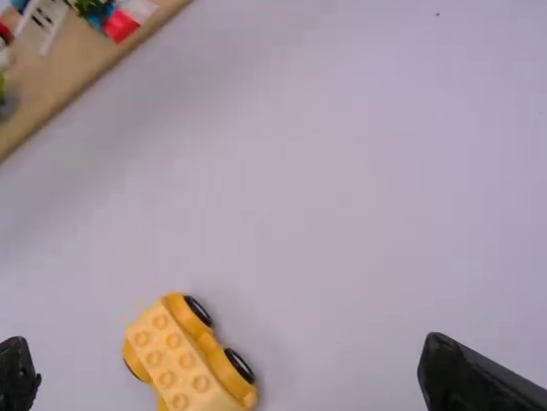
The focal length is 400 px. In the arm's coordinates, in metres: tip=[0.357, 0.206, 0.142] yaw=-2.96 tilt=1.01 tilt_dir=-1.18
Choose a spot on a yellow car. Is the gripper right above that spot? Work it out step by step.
Yellow car: pixel (201, 381)
Going straight down, the gripper lands at: (321, 406)
Gap right in the image ≈ -0.062 m
Gap up in the image ≈ 0.013 m
Image right, in the arm's axes = (cos(yaw), sin(yaw)) = (cos(-2.96), sin(-2.96)) = (-0.984, -0.181)
Image up, in the arm's axes = (-sin(yaw), cos(yaw)) = (0.181, -0.984)
Move = gap right · image right + gap up · image up = -0.062 · (-0.984, -0.181) + 0.013 · (0.181, -0.984) = (0.063, -0.002) m
Goal = tip + move = (0.357, 0.206) + (0.063, -0.002) = (0.420, 0.204) m
Distance to move = √(0.063² + (-0.002)²) = 0.063 m
Lined up (within 0.02 m)? 0.063 ≥ 0.02, so no
